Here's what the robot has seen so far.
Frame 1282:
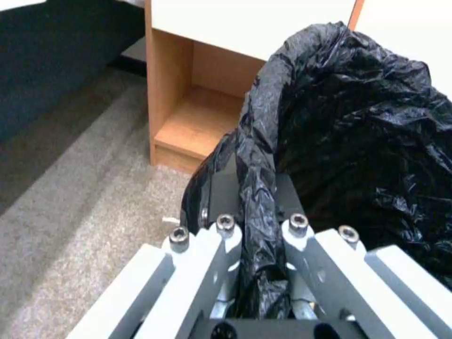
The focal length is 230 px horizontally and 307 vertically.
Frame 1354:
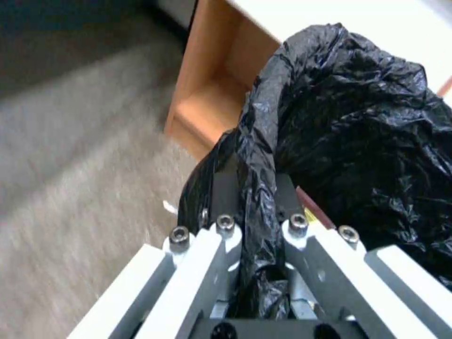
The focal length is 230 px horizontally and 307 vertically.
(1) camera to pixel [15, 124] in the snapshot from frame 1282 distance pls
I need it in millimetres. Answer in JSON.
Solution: {"value_mm": 343}
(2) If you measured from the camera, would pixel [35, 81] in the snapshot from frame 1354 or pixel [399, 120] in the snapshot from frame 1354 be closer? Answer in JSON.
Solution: {"value": "pixel [399, 120] in the snapshot from frame 1354"}
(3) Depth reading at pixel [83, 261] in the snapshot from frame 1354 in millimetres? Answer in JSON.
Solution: {"value_mm": 344}
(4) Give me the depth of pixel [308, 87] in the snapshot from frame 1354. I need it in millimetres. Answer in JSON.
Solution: {"value_mm": 164}
